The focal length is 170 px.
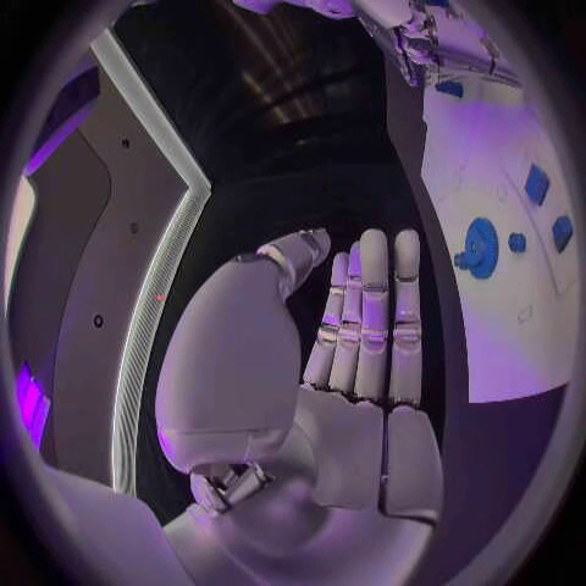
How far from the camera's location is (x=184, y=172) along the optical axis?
1.48m

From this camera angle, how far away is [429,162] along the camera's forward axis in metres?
0.25
